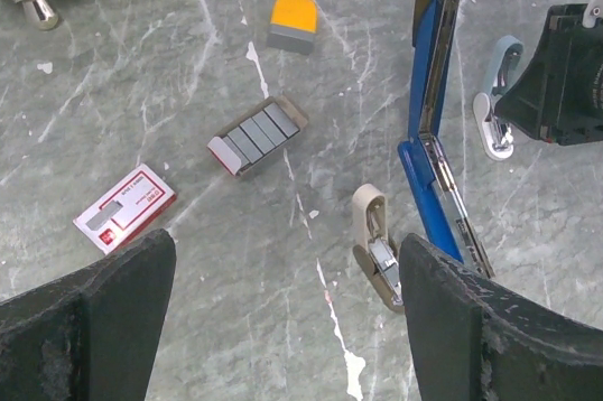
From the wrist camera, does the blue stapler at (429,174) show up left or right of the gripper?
right
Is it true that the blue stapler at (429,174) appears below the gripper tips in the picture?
no
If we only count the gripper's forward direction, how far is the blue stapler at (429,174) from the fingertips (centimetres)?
19.0
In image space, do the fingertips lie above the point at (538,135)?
no
